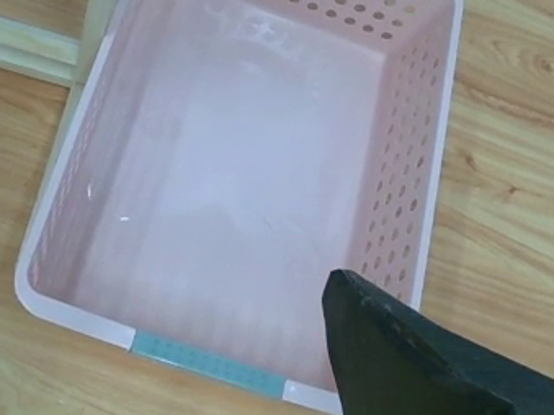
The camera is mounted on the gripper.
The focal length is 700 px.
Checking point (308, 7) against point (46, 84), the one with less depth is point (46, 84).
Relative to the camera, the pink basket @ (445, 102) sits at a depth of 44.9cm.
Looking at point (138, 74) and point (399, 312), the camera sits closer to point (399, 312).
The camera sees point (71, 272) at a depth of 41.5cm.
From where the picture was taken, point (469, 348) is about 10.5cm away.
